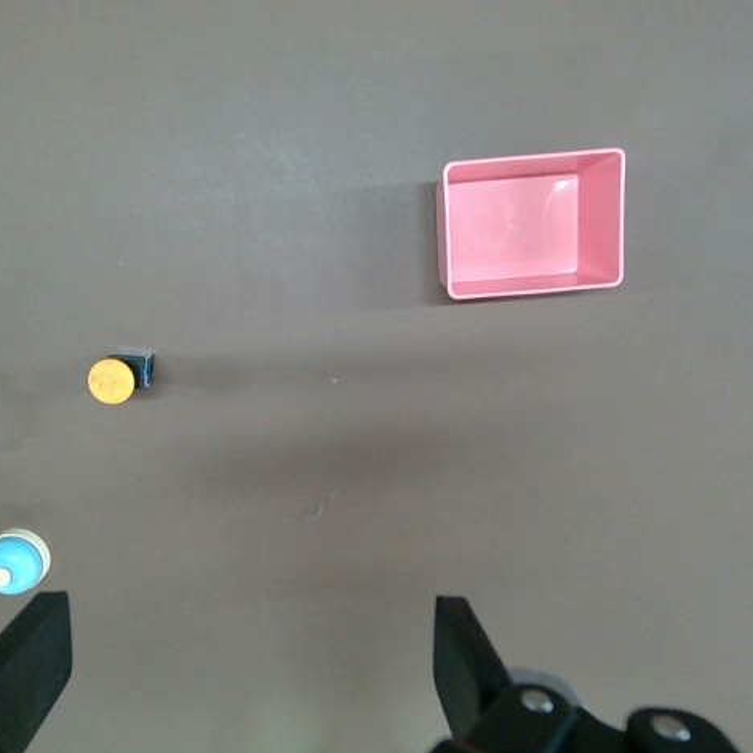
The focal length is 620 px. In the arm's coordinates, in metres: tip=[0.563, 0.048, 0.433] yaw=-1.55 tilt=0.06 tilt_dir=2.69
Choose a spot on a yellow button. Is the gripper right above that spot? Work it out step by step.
Yellow button: pixel (112, 382)
Spot straight below the gripper: (297, 369)
Gap right in the picture ~ -0.155 m
Gap up in the picture ~ 0.001 m
Picture right, in the arm's axes = (cos(yaw), sin(yaw)) = (cos(-1.55), sin(-1.55)) = (0.021, -1.000)
Picture up, in the arm's axes = (-sin(yaw), cos(yaw)) = (1.000, 0.021)
Move = gap right * picture right + gap up * picture up = -0.155 * (0.021, -1.000) + 0.001 * (1.000, 0.021) = (-0.002, 0.155) m
Target = tip + move = (0.563, 0.048) + (-0.002, 0.155) = (0.561, 0.203) m
Length of the move = sqrt((-0.002)**2 + 0.155**2) = 0.155 m
Lined up (within 0.02 m)? 0.155 >= 0.02, so no
